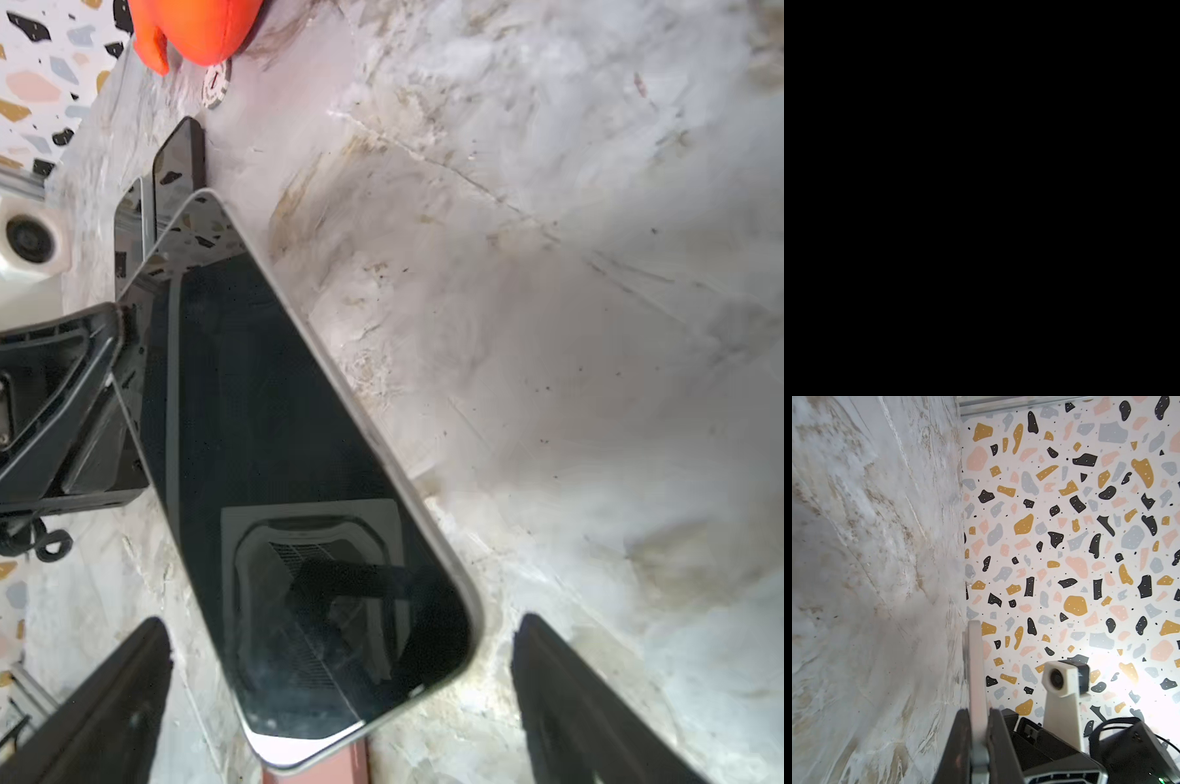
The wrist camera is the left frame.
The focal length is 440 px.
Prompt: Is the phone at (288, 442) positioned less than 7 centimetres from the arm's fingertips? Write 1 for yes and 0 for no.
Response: 1

